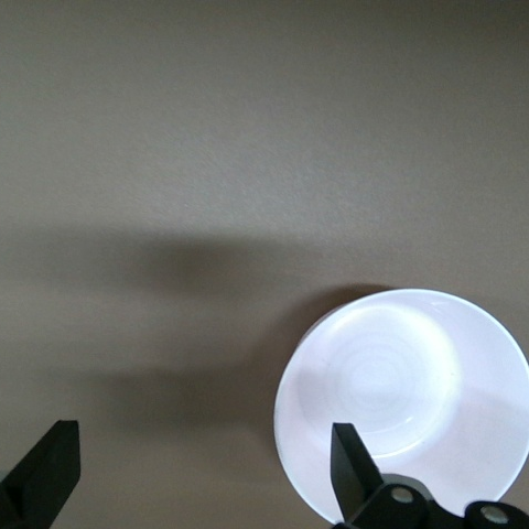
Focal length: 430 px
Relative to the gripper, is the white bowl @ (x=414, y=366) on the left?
No

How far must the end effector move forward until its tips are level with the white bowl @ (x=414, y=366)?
Still 67 mm.

